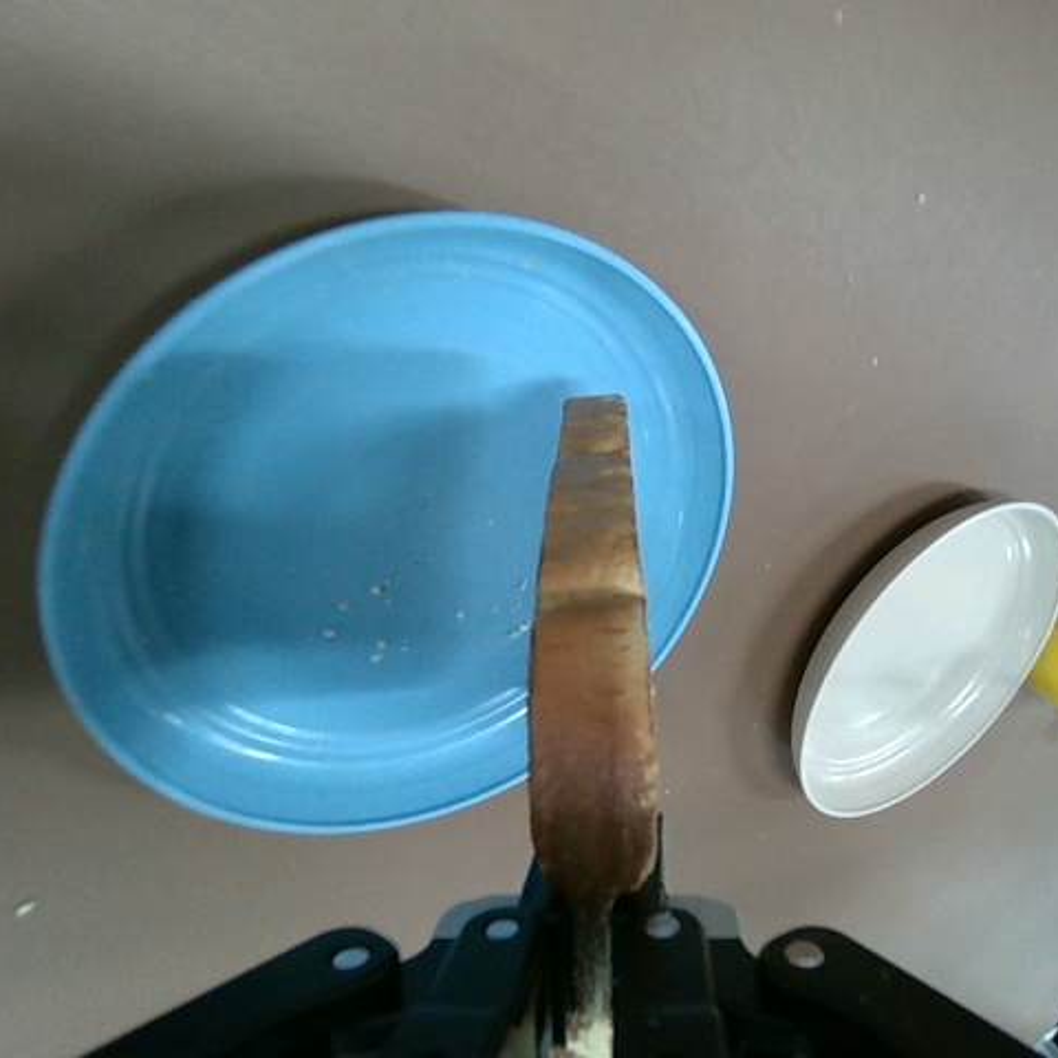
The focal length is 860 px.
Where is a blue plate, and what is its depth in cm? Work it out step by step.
Position in the image: (292, 538)
Endpoints: (110, 751), (654, 285)
Size in pixels = √((654 - 110)² + (751 - 285)²) = 716 px
Real size ≈ 19.6 cm
Distance = focal length · real size / size in pixels = 860 · 19.6 / 716 = 23.5 cm
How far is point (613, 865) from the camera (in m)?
0.116
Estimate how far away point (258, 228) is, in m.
0.208
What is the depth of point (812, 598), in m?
0.414
